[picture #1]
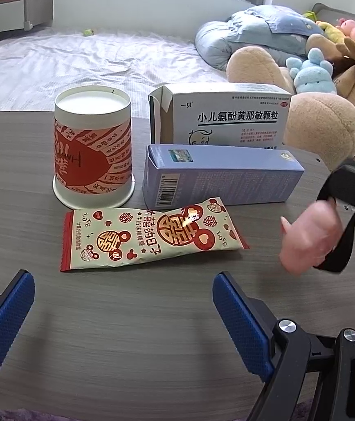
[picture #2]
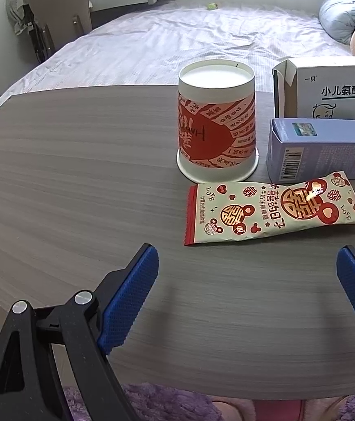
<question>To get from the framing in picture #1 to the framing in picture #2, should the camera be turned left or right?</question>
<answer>left</answer>
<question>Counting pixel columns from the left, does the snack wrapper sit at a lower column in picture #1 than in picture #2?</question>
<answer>yes</answer>
